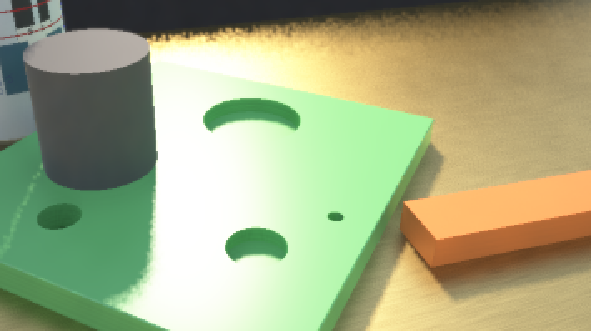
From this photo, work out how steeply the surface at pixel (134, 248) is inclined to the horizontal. 0°
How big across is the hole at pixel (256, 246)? 24 millimeters
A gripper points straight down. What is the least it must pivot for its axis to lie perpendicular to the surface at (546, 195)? 0°
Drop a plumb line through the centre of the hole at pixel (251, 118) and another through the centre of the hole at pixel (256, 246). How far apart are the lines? 104 millimeters
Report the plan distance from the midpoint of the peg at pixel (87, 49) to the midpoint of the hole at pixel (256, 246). 93 millimeters
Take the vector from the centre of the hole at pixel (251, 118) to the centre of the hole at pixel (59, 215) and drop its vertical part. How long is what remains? 114 millimeters
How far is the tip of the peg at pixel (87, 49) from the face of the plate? 53 millimeters
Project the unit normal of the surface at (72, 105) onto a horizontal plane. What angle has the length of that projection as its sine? 90°
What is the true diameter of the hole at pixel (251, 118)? 50 millimeters
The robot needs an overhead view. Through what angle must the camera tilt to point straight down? 59°
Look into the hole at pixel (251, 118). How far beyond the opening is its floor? 9 millimeters
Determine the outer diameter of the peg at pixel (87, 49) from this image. 51 millimeters
